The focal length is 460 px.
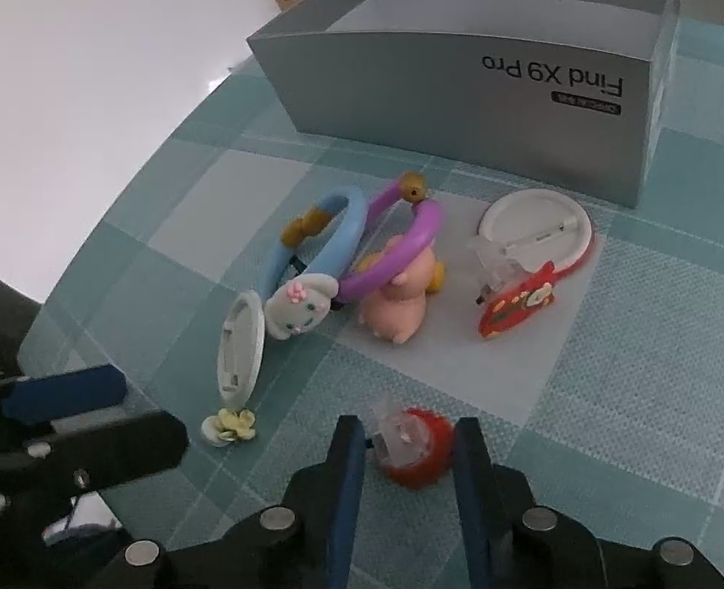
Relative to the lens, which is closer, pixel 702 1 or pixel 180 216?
pixel 180 216

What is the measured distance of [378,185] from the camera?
0.195 meters

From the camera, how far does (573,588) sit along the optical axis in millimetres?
54

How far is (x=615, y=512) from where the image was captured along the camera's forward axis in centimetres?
9.7

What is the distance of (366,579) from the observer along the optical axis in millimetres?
112

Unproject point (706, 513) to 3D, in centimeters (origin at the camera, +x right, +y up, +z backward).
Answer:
(9.1, -5.9, -8.5)

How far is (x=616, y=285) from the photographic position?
132mm

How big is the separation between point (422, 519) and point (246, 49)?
1236 millimetres

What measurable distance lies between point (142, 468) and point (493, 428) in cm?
10.4

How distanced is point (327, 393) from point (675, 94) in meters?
0.209

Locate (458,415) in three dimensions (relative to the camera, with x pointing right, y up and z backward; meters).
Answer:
(0.028, -0.036, -0.129)

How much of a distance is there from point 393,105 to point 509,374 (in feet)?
0.392

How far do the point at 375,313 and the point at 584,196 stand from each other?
9.0 cm

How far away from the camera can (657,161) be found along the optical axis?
15.1 centimetres

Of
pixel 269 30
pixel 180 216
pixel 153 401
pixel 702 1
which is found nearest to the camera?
pixel 153 401

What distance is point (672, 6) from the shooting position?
0.114 metres

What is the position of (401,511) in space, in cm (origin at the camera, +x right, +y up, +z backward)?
(1.0, -6.2, -12.0)

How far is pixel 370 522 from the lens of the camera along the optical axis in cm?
12.1

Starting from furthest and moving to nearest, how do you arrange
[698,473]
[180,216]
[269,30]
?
1. [180,216]
2. [269,30]
3. [698,473]

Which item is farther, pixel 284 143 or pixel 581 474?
pixel 284 143

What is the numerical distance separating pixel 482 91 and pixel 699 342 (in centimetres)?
11.1

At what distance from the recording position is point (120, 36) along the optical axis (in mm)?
810

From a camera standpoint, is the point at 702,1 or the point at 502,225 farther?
the point at 702,1
